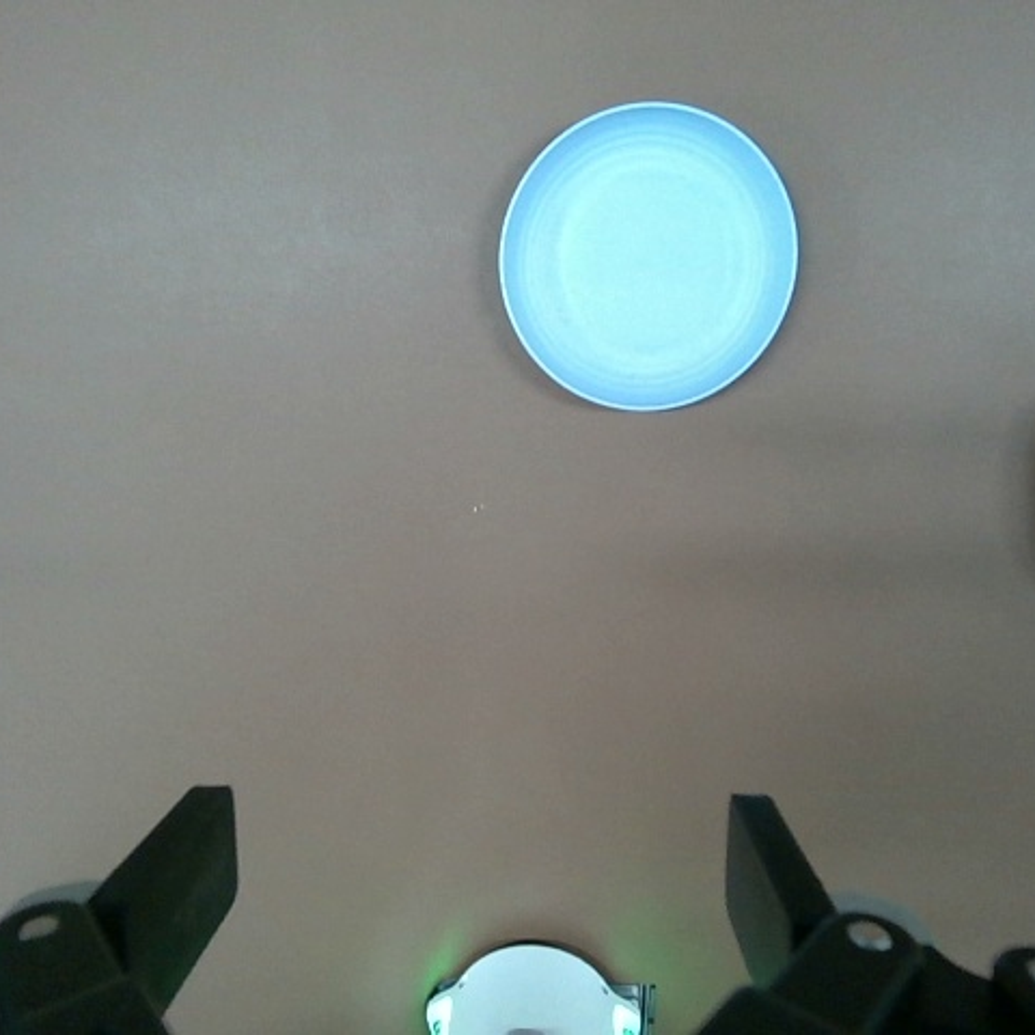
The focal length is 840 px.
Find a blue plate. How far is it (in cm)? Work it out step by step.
Location: (647, 257)
Edges: (647, 102), (647, 412)
Size in pixels = 412 - 102 = 310 px
Actual size ~ 20.0 cm
Depth = focal length * actual size / size in pixels = 840 * 20.0 / 310 = 54.2 cm
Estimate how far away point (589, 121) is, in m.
0.539
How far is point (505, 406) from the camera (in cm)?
61.0
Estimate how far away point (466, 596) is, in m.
0.648
